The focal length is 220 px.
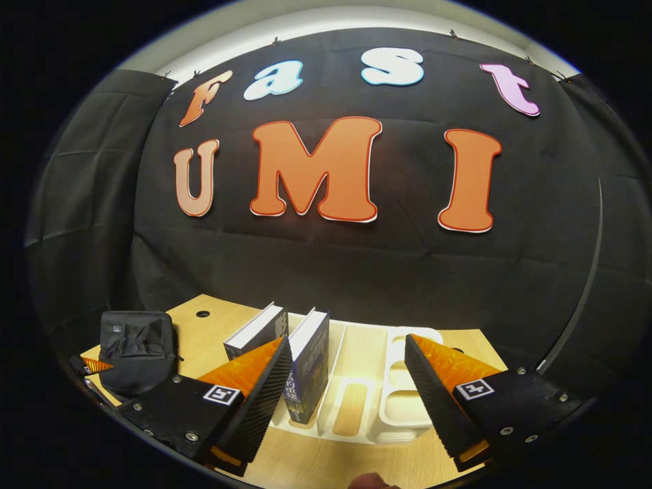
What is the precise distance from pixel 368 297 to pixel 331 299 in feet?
0.388

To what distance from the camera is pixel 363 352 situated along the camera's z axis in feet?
1.416

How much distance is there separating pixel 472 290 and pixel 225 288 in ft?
2.938

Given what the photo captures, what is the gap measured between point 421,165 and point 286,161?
36.0cm

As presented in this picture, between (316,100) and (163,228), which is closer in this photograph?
(316,100)

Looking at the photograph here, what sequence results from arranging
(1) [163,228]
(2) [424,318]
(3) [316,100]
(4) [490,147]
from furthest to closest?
(1) [163,228] > (2) [424,318] > (3) [316,100] > (4) [490,147]

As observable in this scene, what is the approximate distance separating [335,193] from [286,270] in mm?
317

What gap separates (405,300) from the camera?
0.611 meters

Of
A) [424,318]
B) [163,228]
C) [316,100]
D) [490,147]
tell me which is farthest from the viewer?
[163,228]

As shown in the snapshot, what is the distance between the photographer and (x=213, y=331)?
1.992 feet

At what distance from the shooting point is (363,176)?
20.51 inches

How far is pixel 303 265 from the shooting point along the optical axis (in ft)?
2.169

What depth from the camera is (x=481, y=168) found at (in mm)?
432

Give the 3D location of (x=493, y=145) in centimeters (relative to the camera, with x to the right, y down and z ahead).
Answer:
(44.8, -31.5, 40.2)

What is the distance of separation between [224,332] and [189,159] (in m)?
0.732

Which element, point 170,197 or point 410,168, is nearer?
point 410,168

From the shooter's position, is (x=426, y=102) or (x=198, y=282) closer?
(x=426, y=102)

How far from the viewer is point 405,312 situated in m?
0.626

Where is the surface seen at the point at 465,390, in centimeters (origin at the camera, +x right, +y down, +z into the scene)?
(5.9, 7.2, 5.8)

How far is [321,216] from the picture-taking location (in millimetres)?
592

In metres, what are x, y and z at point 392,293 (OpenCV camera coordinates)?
(0.198, 0.164, 0.612)

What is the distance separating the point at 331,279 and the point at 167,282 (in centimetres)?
88.8

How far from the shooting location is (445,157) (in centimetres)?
45.3
